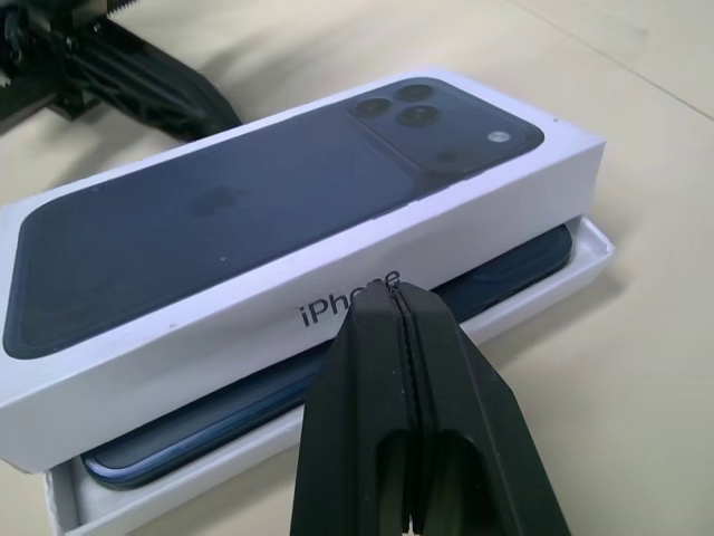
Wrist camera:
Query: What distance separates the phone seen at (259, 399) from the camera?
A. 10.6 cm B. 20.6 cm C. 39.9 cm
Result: A.
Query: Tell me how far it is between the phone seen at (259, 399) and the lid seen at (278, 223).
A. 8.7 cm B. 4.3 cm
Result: B.
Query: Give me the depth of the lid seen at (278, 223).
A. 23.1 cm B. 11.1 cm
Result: B.
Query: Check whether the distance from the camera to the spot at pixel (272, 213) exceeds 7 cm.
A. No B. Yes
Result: B.
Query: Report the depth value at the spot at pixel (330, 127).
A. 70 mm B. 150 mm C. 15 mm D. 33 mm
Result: B.
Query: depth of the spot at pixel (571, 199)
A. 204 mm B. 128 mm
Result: B.
